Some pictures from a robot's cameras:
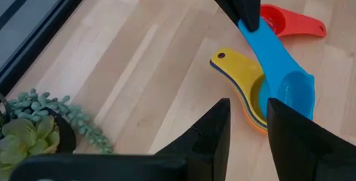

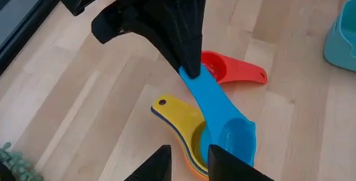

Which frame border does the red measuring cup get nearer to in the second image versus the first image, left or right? left
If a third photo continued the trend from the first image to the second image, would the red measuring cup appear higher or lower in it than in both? lower
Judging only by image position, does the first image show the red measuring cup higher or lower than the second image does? higher
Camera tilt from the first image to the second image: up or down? up
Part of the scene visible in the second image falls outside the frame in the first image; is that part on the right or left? right
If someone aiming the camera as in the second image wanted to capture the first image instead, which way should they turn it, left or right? left
